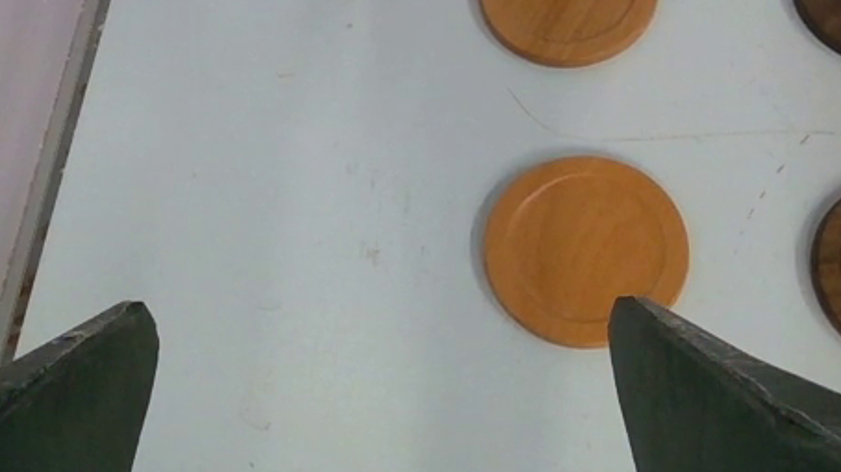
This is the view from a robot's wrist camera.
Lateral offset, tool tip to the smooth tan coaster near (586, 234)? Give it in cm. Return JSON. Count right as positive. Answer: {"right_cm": 9.2}
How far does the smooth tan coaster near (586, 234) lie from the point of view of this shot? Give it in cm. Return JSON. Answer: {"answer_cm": 36.0}
